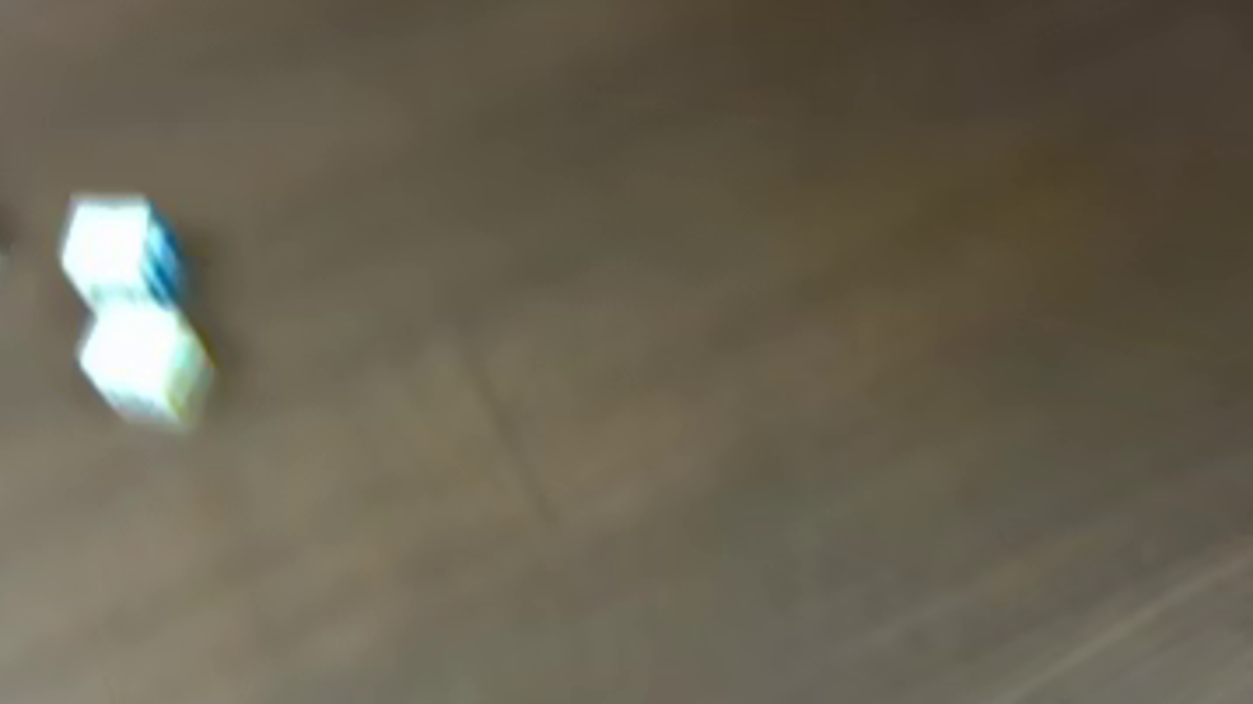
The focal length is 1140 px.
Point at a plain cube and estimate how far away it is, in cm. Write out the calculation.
Position in the image: (120, 253)
Edges: (64, 252), (176, 252)
Apparent size = 176 - 64 = 112 px
True size ≈ 4.1 cm
Depth = focal length × true size / apparent size = 1140 × 4.1 / 112 = 41.7 cm
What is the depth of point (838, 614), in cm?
38.5
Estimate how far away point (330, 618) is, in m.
0.40
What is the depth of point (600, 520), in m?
0.40
